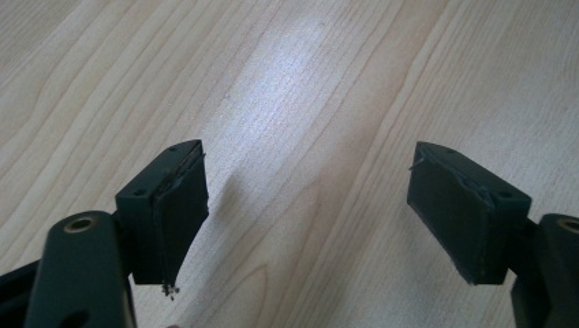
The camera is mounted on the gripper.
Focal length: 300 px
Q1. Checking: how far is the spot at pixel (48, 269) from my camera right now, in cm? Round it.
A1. 5cm, roughly.

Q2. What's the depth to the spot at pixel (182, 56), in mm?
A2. Looks like 136mm.

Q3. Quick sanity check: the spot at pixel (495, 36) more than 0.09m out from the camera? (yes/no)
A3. Yes

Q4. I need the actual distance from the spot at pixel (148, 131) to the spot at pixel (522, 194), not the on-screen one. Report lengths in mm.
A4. About 131mm apart.

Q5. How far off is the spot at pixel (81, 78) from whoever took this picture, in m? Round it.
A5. Roughly 0.13m from the viewpoint.

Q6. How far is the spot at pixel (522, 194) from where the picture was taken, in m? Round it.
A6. It's roughly 0.07m from the lens.

